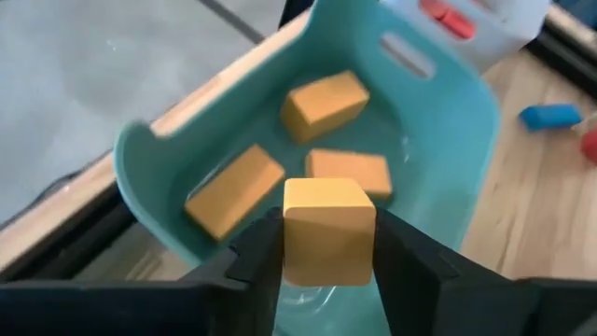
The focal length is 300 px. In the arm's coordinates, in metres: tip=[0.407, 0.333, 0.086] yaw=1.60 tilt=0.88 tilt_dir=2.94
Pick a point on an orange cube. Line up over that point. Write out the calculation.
Orange cube: pixel (328, 229)
Going straight down, the gripper lands at: (328, 223)
Error right in the picture ≈ -0.004 m
Error up in the picture ≈ -0.006 m
Picture right, in the arm's axes = (cos(yaw), sin(yaw)) = (cos(1.60), sin(1.60)) = (-0.029, 1.000)
Picture up, in the arm's axes = (-sin(yaw), cos(yaw)) = (-1.000, -0.029)
Move = error right · picture right + error up · picture up = -0.004 · (-0.029, 1.000) + (-0.006) · (-1.000, -0.029) = (0.006, -0.004) m
New position = tip + move = (0.407, 0.333) + (0.006, -0.004) = (0.413, 0.329) m
Length of the move = √(0.006² + (-0.004)²) = 0.007 m
Lined up before the move (within 0.02 m)? 0.007 < 0.02, so yes
